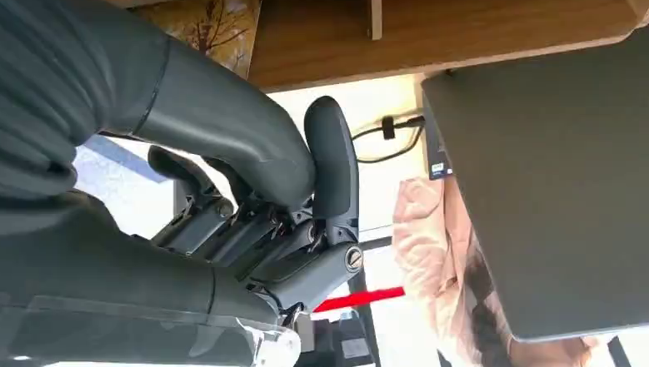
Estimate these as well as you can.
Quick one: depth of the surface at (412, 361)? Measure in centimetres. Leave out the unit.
320.5
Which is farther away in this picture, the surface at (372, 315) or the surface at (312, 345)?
surface at (372, 315)
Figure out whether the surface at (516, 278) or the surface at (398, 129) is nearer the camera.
surface at (516, 278)
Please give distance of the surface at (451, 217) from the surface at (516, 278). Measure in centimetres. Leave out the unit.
59.3
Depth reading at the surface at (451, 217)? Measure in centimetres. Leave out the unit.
77.3
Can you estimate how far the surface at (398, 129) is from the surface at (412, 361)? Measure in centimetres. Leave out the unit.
330.7
